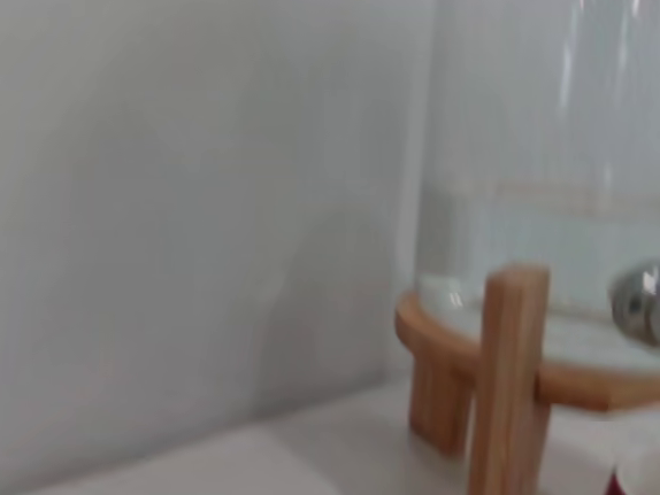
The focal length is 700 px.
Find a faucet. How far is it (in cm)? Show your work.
Pixel: (643, 303)
Edge pixels: (634, 267), (634, 339)
Size in the image = 339 - 267 = 72 px
True size: about 2.7 cm
Distance = focal length * true size / size in the image = 700 * 2.7 / 72 = 26.3 cm
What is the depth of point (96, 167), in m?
0.340
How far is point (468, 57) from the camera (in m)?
0.311
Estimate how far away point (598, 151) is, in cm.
29.1
